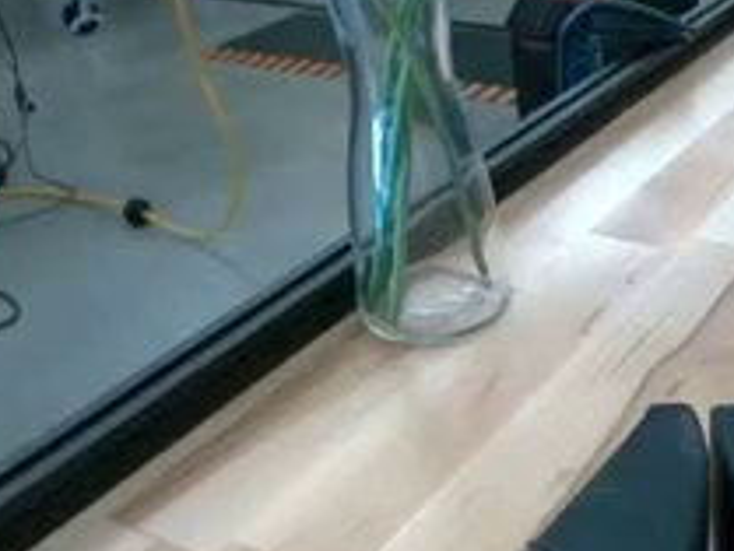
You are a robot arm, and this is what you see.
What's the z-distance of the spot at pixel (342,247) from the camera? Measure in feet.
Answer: 1.5
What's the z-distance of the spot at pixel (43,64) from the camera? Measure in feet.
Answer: 12.5
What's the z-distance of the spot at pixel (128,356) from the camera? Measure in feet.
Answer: 7.0
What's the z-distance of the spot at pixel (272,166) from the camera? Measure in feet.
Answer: 9.3
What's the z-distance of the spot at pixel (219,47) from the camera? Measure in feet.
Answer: 12.3
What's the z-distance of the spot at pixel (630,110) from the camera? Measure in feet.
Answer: 2.0
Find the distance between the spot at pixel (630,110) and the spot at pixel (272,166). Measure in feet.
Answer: 7.5
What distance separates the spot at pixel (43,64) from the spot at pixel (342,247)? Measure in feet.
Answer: 11.6
